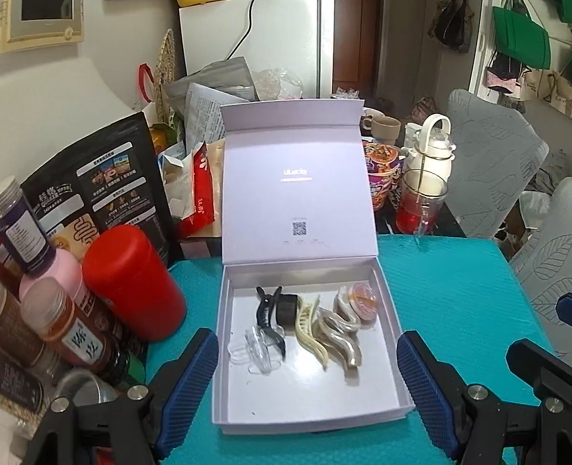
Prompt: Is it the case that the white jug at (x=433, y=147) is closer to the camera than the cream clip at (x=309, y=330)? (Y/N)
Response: N

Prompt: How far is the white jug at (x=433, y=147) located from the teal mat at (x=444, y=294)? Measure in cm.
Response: approximately 29.0 cm

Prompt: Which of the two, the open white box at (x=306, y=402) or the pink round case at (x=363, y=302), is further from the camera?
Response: the pink round case

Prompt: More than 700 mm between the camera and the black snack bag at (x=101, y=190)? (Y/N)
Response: N

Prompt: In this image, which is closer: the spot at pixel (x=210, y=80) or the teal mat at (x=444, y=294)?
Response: the teal mat at (x=444, y=294)

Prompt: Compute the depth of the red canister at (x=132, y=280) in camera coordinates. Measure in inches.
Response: approximately 12.1 in

